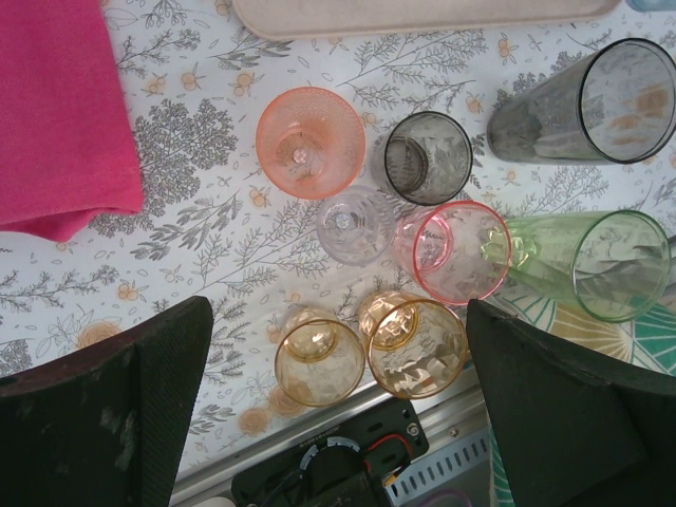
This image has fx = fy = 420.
Which side edge of the image is the magenta cloth @ (69, 163) close to, left or right?
1) left 2) right
1

Suppose the image is cut in two down the middle and only the right piece is saved. Is the magenta cloth @ (69, 163) in the saved piece?
1) no 2) yes
1

